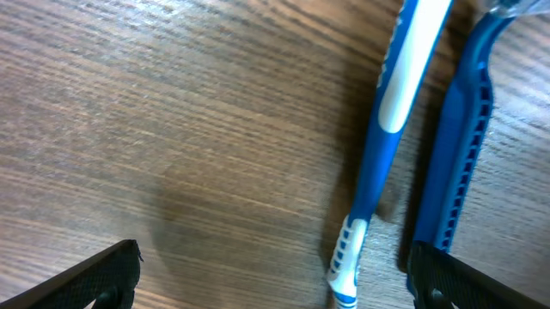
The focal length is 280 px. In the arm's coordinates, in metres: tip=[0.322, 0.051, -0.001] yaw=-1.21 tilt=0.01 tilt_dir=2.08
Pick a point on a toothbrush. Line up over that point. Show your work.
Toothbrush: pixel (423, 14)
Going straight down, the gripper lands at: (273, 230)
Offset right in the picture ≈ 0.032 m
Offset up in the picture ≈ 0.074 m
Picture right, in the arm's axes = (cos(yaw), sin(yaw)) = (cos(-1.21), sin(-1.21)) = (0.353, -0.936)
Picture up, in the arm's axes = (-sin(yaw), cos(yaw)) = (0.936, 0.353)
Move = offset right × picture right + offset up × picture up = 0.032 × (0.353, -0.936) + 0.074 × (0.936, 0.353) = (0.081, -0.004) m
Goal = tip + move = (0.322, 0.051) + (0.081, -0.004) = (0.403, 0.047) m
Distance to move = √(0.081² + (-0.004)²) = 0.081 m
Lined up to begin with (within 0.02 m)? 0.081 ≥ 0.02, so no
